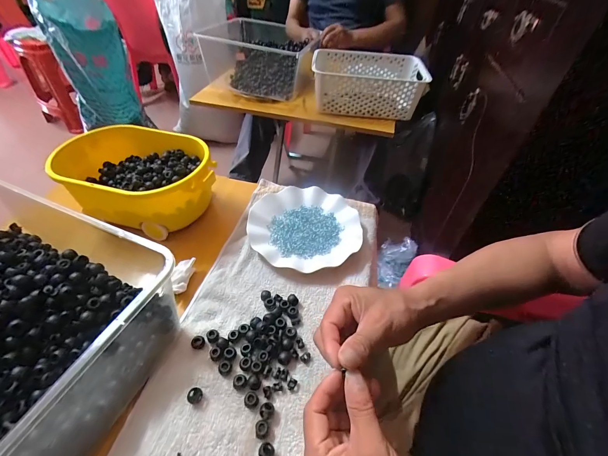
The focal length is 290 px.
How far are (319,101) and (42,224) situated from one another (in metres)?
0.863

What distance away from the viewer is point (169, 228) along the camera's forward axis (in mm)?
455

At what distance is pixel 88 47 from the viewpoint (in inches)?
43.59

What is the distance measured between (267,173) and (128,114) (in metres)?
0.721

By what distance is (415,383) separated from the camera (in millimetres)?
394

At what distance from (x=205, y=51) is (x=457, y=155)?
1.010m

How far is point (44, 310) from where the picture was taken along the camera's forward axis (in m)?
0.314

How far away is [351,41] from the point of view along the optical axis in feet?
3.970

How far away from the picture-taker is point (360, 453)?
0.221 meters

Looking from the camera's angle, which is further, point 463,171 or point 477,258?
point 463,171

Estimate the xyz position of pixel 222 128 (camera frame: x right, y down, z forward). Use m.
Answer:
(-0.470, -0.569, 1.640)

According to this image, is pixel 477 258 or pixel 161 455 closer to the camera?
pixel 161 455

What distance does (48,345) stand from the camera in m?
0.303

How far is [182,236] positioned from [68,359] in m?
0.287

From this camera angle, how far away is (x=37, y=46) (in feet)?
4.526

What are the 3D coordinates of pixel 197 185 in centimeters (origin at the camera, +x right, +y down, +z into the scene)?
(-15.7, -6.2, 42.0)

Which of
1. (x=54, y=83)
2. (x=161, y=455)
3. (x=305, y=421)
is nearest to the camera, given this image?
(x=305, y=421)

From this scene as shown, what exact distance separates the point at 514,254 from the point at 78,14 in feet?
5.513

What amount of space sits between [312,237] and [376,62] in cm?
69.5

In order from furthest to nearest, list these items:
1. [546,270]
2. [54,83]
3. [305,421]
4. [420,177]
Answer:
[54,83]
[420,177]
[546,270]
[305,421]

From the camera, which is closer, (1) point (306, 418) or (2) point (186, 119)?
(1) point (306, 418)

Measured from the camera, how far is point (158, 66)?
6.400ft

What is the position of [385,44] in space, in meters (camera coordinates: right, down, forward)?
(0.382, -0.859, 1.336)
